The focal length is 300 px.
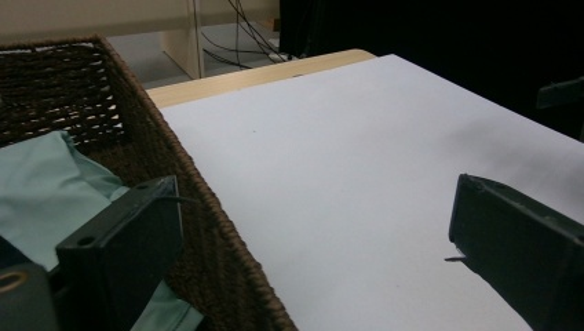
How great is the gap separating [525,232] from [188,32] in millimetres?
1831

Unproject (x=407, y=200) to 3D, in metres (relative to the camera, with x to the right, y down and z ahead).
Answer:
(0.132, 0.040, 0.345)

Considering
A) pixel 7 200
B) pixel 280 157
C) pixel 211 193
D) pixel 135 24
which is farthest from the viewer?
pixel 135 24

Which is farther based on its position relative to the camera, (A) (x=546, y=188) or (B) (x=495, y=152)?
(B) (x=495, y=152)

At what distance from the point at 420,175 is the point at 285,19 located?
1.515 metres

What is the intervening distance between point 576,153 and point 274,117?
18.20 inches

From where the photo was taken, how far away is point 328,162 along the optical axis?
1.238 feet

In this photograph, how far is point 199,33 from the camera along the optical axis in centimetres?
160.6

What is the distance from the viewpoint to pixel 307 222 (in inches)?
11.87

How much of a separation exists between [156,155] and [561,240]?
0.238 m

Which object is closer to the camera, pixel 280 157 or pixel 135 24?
pixel 280 157

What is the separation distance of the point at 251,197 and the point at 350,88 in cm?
31.8

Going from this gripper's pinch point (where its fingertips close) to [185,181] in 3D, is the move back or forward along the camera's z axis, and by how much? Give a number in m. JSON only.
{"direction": "forward", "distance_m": 0.060}

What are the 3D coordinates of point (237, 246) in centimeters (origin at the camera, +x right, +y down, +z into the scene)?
(-2.4, 3.5, 13.1)

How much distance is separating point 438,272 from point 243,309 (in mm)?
209

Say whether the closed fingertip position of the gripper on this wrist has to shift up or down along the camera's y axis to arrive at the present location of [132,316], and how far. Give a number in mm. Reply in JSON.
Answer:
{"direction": "down", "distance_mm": 27}

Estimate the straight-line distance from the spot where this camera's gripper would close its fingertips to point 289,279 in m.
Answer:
0.167

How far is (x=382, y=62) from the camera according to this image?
2.147 feet

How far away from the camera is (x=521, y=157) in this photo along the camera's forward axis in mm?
428

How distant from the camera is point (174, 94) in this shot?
1.583 feet

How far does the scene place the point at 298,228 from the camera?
0.295m

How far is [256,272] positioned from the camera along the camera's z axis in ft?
0.406

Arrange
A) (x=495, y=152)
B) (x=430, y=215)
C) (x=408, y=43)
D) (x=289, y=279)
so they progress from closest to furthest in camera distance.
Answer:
1. (x=289, y=279)
2. (x=430, y=215)
3. (x=495, y=152)
4. (x=408, y=43)

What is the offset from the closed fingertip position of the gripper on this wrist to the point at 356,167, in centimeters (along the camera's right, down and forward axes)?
(7.1, -0.5, 26.3)

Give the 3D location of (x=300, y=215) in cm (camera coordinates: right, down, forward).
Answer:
(0.9, 5.1, 30.7)

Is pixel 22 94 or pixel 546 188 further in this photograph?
pixel 546 188

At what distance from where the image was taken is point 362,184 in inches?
14.00
